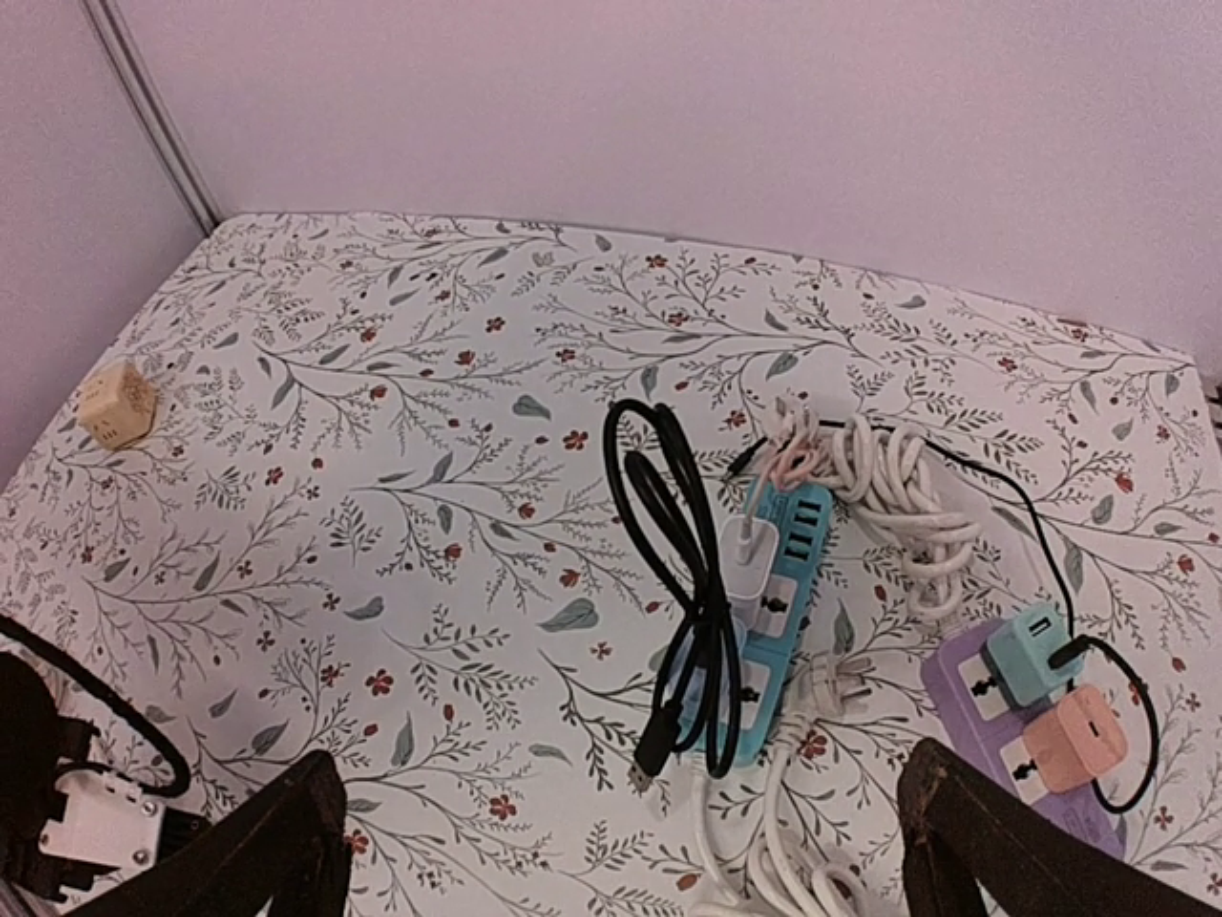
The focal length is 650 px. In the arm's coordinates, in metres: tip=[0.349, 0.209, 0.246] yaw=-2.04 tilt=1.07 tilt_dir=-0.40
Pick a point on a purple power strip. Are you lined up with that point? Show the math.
Purple power strip: pixel (955, 684)
Where the gripper would land if lowered straight down: (679, 843)
Error right in the image ≈ 0.144 m
Error up in the image ≈ 0.059 m
Image right, in the arm's axes = (cos(yaw), sin(yaw)) = (cos(-2.04), sin(-2.04)) = (-0.452, -0.892)
Image up, in the arm's axes = (-sin(yaw), cos(yaw)) = (0.892, -0.452)
Move = error right · image right + error up · image up = 0.144 · (-0.452, -0.892) + 0.059 · (0.892, -0.452) = (-0.012, -0.155) m
New position = tip + move = (0.349, 0.209) + (-0.012, -0.155) = (0.337, 0.054) m
Distance to move = √((-0.012)² + (-0.155)²) = 0.155 m
Lined up (within 0.02 m)? 0.155 ≥ 0.02, so no
